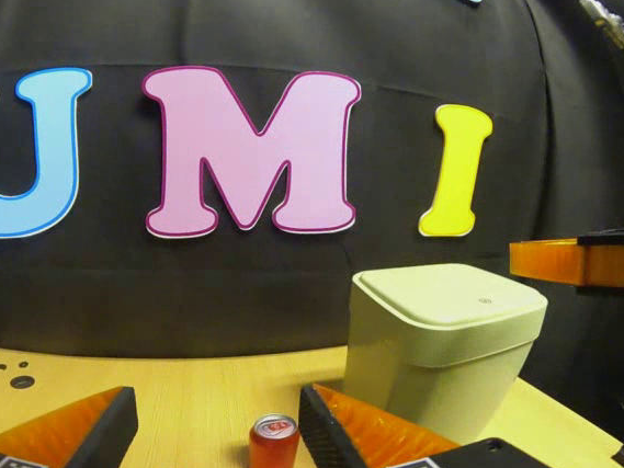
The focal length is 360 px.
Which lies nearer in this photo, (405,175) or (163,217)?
(163,217)

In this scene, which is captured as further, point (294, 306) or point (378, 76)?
point (294, 306)

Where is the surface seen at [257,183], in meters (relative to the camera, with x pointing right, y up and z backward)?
(-0.088, 0.094, -0.571)

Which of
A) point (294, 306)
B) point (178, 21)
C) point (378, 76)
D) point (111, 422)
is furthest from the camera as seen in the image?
point (294, 306)

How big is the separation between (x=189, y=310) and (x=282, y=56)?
0.55 meters

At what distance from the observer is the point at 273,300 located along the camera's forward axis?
25.91 inches

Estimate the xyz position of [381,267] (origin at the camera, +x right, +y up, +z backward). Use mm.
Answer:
(137, -74, -688)

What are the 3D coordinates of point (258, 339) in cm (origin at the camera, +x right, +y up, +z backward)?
(-10.3, -24.5, -69.6)

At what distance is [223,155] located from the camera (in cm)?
54.3

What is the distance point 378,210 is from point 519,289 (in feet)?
1.08

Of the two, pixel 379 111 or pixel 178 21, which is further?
pixel 379 111

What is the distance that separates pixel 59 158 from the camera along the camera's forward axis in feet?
1.48

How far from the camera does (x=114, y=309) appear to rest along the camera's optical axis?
573mm

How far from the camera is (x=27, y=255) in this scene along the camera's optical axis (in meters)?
0.47

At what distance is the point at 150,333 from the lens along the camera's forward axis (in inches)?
24.57

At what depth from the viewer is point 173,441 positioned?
0.43m

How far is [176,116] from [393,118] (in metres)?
0.39

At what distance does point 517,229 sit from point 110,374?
101.7 cm

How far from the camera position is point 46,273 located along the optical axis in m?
0.49

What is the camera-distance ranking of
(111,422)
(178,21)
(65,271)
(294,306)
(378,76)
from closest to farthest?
1. (111,422)
2. (178,21)
3. (65,271)
4. (378,76)
5. (294,306)

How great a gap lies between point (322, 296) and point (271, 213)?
0.714ft

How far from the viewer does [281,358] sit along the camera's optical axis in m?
0.75

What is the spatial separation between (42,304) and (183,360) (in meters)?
0.33
